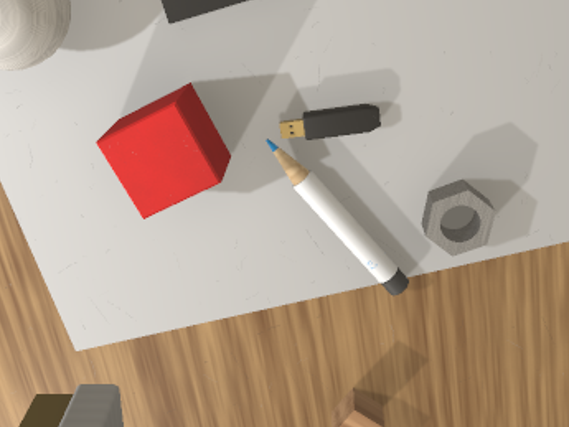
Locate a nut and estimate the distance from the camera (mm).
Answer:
(465,233), 383 mm

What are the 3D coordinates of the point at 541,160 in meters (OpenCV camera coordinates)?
(0.131, -0.027, 0.375)

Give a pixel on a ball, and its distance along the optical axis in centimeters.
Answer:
[4,5], 30.6 centimeters

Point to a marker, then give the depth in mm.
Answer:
(342, 223), 380 mm

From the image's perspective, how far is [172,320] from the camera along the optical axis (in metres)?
0.421

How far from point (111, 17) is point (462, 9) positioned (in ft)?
0.555

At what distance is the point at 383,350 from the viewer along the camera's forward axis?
1.386 feet

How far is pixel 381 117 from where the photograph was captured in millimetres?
371

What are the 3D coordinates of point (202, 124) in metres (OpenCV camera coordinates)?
(-0.040, -0.043, 0.355)

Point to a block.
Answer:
(357, 419)

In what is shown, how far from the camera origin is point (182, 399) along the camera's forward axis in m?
0.442

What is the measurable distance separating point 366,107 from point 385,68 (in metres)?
0.022

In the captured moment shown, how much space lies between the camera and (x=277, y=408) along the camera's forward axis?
441mm

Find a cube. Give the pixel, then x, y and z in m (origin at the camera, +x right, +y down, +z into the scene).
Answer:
(165, 152), at (-0.054, -0.028, 0.338)

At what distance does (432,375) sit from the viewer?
42.7 centimetres

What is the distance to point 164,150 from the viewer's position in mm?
338

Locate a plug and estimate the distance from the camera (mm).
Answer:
[332, 122], 363 mm

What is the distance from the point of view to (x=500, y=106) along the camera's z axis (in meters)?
0.366
